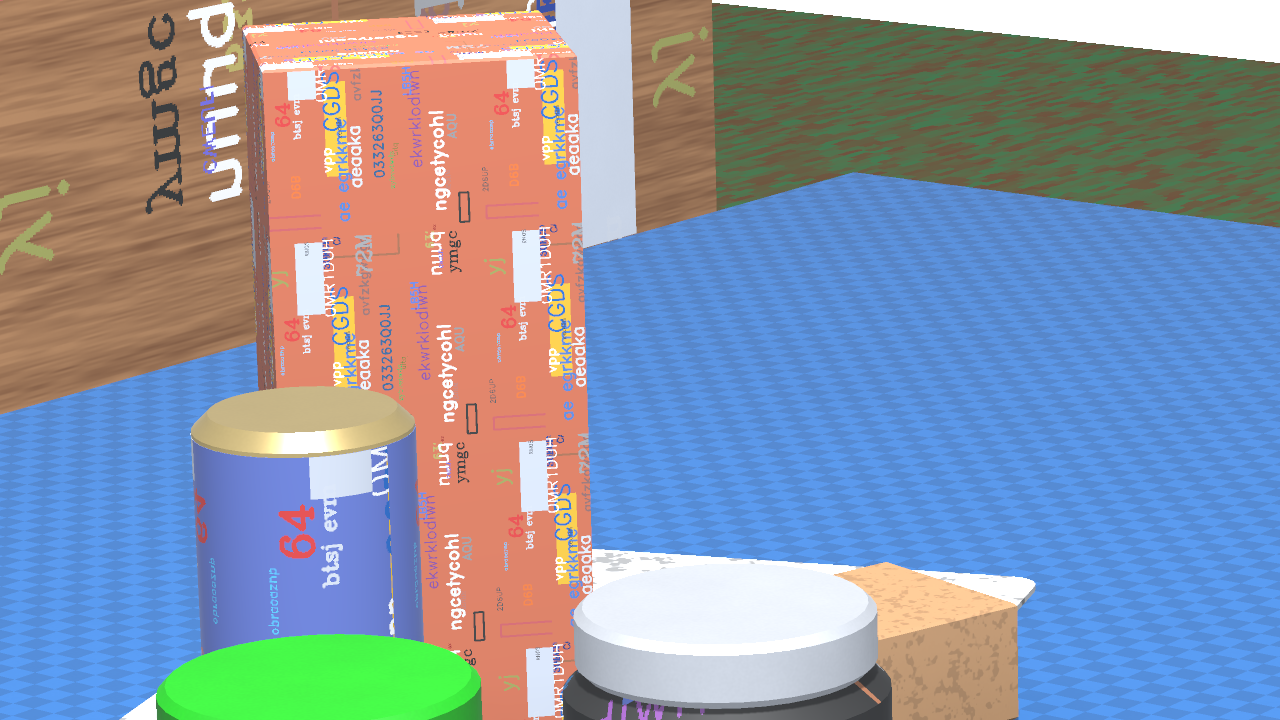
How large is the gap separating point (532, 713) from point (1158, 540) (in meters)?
0.317

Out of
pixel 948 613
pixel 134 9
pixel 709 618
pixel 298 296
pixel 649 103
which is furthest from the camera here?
pixel 649 103

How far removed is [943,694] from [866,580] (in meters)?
0.050

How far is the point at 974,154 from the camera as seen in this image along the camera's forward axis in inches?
227.75

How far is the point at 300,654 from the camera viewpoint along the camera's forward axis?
1097 millimetres

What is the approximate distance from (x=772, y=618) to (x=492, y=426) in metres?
0.166

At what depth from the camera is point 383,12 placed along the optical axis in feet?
6.559

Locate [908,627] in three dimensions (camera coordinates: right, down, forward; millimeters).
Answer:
(72, 72, 1342)

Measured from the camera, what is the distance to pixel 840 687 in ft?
3.691

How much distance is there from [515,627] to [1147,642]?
23.6 cm

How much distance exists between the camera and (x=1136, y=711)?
1.379 meters

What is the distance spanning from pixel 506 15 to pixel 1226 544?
34.6 cm

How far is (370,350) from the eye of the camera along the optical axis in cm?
126.6

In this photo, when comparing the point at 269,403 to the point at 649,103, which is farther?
the point at 649,103

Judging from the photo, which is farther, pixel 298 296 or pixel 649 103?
pixel 649 103

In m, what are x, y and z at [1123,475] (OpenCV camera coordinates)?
(0.157, 0.038, 1.624)

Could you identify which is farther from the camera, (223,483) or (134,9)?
(134,9)

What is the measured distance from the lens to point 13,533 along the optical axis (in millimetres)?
1591

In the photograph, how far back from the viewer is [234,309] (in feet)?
6.409

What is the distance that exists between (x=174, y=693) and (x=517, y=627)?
22.8 cm

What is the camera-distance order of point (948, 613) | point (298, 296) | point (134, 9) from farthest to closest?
point (134, 9) → point (948, 613) → point (298, 296)

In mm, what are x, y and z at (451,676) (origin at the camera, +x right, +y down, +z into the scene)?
(-41, 68, 1078)

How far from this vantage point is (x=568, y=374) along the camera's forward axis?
127.6 centimetres
